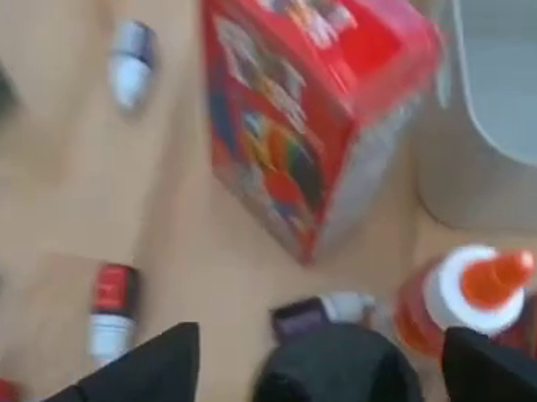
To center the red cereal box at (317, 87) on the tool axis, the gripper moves 0.1 cm to the left and 5.0 cm up.
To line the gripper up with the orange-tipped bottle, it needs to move 4.4 cm to the right.
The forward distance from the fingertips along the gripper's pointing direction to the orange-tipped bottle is 4.7 cm.
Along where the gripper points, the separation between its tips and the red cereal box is 5.8 cm.
